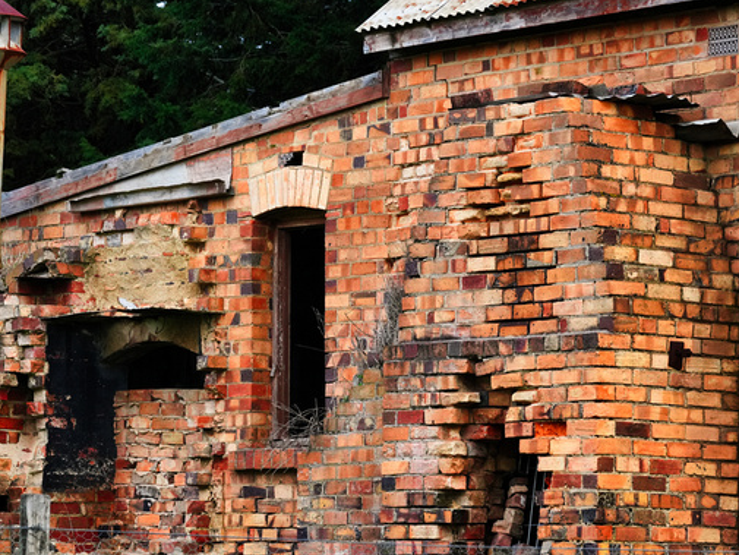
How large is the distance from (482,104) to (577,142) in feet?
3.75

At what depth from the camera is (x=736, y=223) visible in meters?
18.8

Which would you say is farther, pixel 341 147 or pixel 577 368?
pixel 341 147

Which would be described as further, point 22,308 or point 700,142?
point 22,308

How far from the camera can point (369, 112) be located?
21963 millimetres

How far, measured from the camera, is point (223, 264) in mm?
23271

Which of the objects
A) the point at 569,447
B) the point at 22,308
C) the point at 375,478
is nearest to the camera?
the point at 569,447

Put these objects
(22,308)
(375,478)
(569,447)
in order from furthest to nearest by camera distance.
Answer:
(22,308)
(375,478)
(569,447)

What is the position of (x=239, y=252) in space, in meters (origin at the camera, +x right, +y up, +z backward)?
(-1.00, 0.19, -23.17)

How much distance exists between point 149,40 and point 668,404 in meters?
18.3

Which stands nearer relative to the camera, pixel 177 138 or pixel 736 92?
pixel 736 92

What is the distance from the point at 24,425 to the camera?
24694mm

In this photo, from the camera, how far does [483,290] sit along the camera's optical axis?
18.4 m

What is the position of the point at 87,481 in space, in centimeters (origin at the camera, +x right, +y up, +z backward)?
(-227, -164, -2421)

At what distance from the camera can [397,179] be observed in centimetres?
2150

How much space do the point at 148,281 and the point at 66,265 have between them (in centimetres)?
85

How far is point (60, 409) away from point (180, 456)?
1325mm

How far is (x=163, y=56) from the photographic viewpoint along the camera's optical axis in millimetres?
34431

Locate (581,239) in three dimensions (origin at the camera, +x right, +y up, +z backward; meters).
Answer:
(1.24, 0.22, -17.62)

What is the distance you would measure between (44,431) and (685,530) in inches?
310

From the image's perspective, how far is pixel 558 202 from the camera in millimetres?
17785

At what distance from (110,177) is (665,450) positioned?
767cm

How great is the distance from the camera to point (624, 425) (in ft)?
57.4
